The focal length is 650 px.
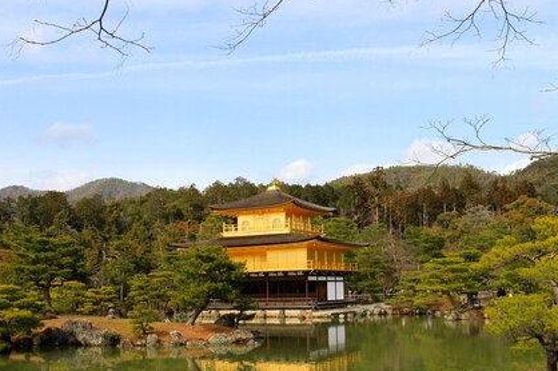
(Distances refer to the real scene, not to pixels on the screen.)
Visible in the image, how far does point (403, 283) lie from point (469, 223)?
1302cm

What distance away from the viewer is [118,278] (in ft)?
88.4

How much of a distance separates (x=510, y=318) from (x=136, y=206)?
1950 inches

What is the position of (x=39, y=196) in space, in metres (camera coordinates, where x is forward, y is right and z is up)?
(53.32, -19.42, -0.92)

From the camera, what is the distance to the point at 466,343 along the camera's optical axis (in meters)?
17.7

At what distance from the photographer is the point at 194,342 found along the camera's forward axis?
18.8 metres

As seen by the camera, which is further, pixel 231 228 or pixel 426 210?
pixel 426 210

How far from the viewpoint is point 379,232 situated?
131ft

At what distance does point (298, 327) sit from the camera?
80.8ft

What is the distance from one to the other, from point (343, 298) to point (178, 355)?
16223mm

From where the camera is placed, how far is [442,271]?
1058 inches

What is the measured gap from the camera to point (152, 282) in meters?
24.0

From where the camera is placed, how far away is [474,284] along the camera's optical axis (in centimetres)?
2650

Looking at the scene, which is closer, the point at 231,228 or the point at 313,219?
the point at 231,228

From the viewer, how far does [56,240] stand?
76.8ft

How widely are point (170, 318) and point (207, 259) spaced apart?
6.21 metres

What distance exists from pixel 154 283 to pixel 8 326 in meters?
6.78

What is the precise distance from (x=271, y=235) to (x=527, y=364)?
18.5 meters

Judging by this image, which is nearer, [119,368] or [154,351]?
[119,368]

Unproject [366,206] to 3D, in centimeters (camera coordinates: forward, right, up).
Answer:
(5577, 758, -180)

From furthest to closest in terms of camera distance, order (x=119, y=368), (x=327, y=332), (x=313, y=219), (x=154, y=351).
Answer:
(x=313, y=219)
(x=327, y=332)
(x=154, y=351)
(x=119, y=368)

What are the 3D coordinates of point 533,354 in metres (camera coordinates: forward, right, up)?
(14.72, 5.86, -3.89)

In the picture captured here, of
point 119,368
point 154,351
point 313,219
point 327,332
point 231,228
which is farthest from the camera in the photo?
point 313,219
